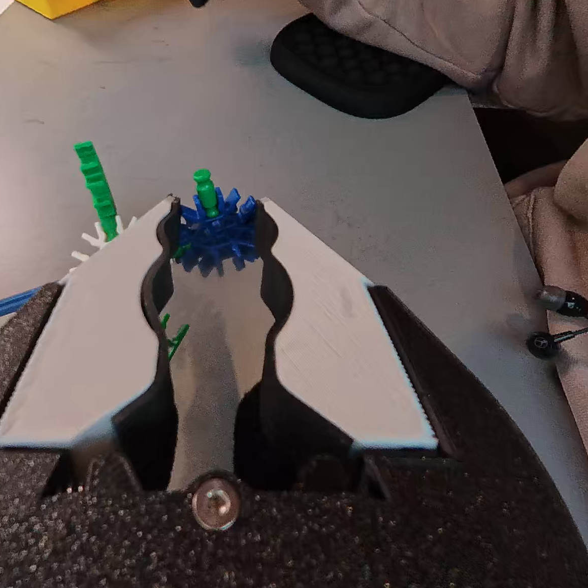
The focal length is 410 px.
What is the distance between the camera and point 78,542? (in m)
approximately 0.05 metres
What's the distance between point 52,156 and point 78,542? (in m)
approximately 0.24 metres
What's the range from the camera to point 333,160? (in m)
approximately 0.27 metres
